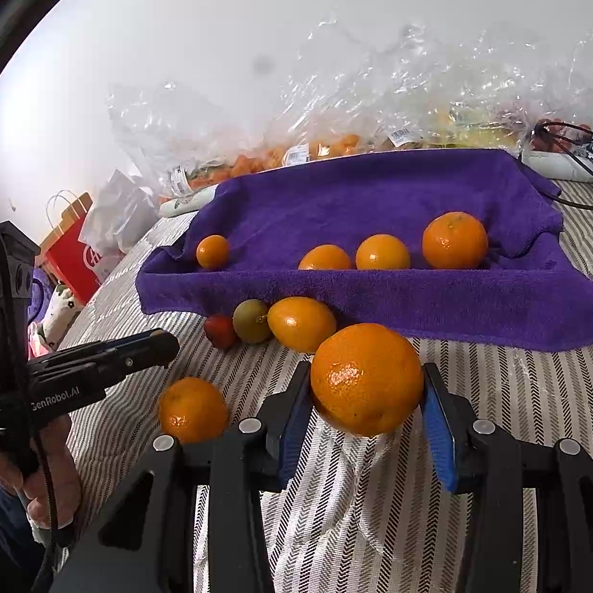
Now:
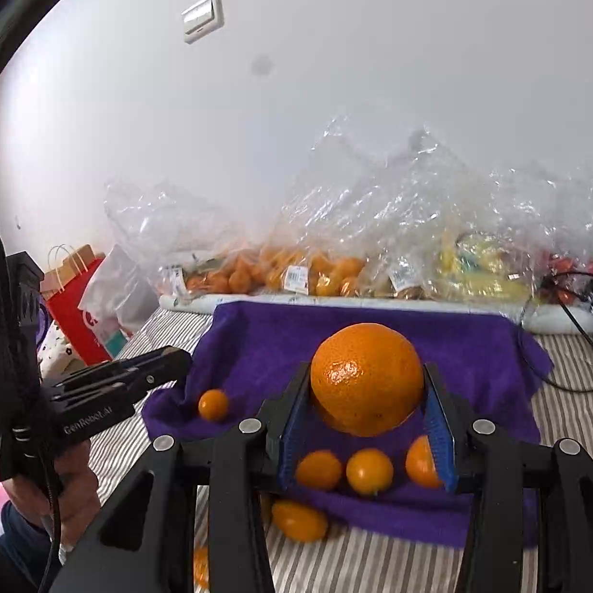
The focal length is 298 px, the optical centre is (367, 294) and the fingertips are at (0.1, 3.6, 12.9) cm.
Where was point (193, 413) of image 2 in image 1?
[191, 265]
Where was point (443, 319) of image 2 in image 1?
[446, 156]
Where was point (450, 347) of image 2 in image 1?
[456, 180]
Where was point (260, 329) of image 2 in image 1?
[261, 195]
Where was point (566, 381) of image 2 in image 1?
[575, 200]
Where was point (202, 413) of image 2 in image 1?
[200, 261]
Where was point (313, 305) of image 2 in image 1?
[315, 162]
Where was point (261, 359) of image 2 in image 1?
[261, 218]
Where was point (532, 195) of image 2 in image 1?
[519, 63]
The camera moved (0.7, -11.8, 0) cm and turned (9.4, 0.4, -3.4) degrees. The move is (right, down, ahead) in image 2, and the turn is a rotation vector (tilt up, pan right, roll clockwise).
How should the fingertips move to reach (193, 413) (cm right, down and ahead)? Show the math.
Match in image 1: (191, 265)
Lens distortion: too large to triangulate
Depth by eye ~ 25.9 cm
Right of the camera ~ -18.5 cm
Down from the camera ~ 12.6 cm
From the fingertips = (right, down, depth) - fingertips = (-18.5, 12.6, 25.9) - (0.1, 3.6, 12.9) = (-18.6, 9.0, 13.0) cm
Is that point where the fingertips would close? no
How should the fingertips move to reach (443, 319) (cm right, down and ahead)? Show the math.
Match in image 1: (446, 156)
Lens distortion: too large to triangulate
Depth by eye ~ 30.1 cm
Right of the camera ~ 8.0 cm
Down from the camera ~ 2.6 cm
From the fingertips = (right, down, depth) - fingertips = (8.0, 2.6, 30.1) - (0.1, 3.6, 12.9) = (7.9, -1.0, 17.2) cm
Is that point where the fingertips would close? no
